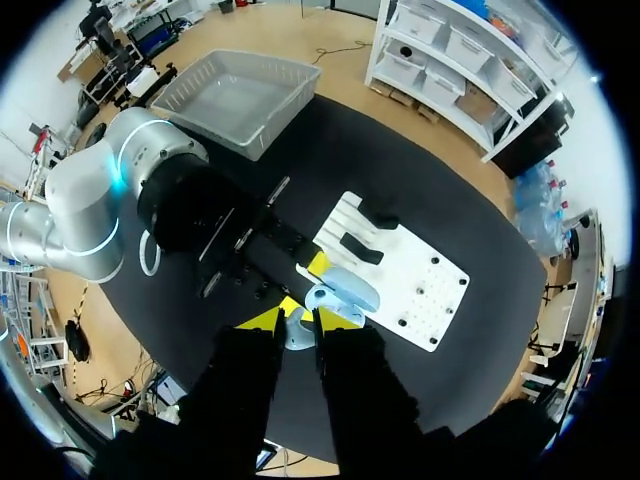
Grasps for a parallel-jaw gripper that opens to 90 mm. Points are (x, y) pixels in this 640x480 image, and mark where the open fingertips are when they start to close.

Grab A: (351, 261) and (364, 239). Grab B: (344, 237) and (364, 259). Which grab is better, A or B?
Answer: A

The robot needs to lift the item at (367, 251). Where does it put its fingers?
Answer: [[351, 261], [365, 239]]

